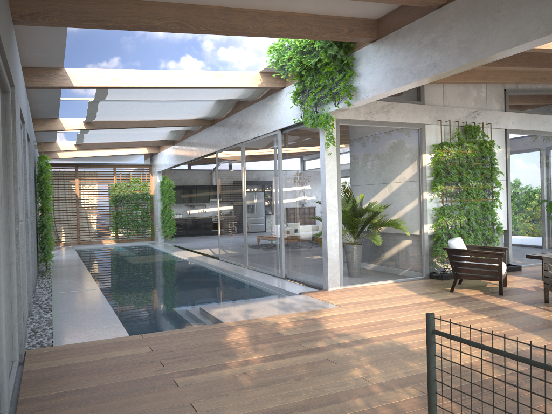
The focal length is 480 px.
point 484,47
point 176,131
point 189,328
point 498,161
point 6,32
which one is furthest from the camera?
point 176,131

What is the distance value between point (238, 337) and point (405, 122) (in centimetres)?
487

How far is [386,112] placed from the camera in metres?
7.83

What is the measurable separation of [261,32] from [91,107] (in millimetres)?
5441

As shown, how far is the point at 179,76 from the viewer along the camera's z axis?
25.1 ft

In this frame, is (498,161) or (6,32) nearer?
(6,32)

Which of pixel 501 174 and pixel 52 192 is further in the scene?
pixel 52 192

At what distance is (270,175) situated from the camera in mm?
9167

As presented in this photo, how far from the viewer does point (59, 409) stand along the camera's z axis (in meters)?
3.23

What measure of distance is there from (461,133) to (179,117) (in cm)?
621

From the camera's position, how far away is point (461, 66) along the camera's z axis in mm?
4893

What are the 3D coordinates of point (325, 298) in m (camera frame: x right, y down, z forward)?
(0.70, 1.29, 6.70)

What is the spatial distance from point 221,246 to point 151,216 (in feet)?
27.5

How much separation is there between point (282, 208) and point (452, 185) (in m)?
3.00

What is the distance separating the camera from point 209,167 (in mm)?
22401

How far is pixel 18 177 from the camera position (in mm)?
4457

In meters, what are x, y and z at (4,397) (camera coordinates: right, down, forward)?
(-1.79, 1.25, 3.14)

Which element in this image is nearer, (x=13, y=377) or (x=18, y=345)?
(x=13, y=377)

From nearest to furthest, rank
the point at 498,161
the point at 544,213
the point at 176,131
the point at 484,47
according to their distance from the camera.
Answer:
the point at 484,47 → the point at 498,161 → the point at 544,213 → the point at 176,131

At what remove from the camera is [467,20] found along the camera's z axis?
4779 millimetres

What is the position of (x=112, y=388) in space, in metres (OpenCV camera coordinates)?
(-1.23, 1.36, 3.59)

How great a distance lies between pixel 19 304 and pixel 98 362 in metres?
0.91

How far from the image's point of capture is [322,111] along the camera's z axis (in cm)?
735
